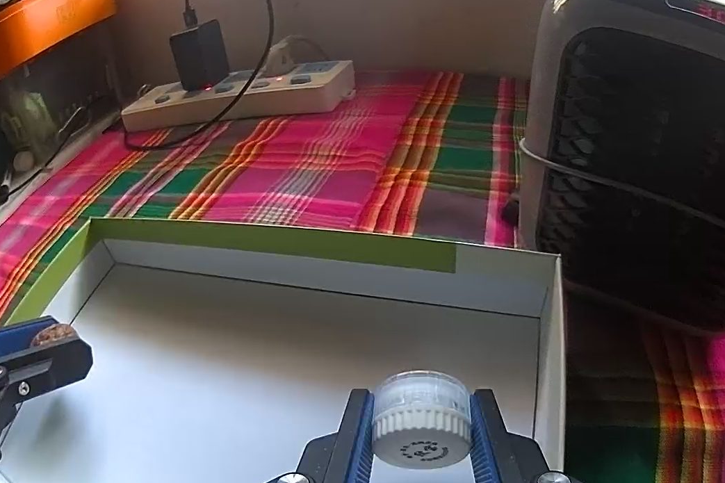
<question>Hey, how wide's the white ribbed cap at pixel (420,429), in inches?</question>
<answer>Approx. 1.0 inches</answer>
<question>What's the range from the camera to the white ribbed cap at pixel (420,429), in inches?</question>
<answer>Approx. 3.9 inches</answer>
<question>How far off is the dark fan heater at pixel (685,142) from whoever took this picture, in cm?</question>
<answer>Approx. 10.9 centimetres</answer>
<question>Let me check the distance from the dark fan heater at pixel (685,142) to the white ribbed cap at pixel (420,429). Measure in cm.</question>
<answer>Approx. 11.6 centimetres</answer>
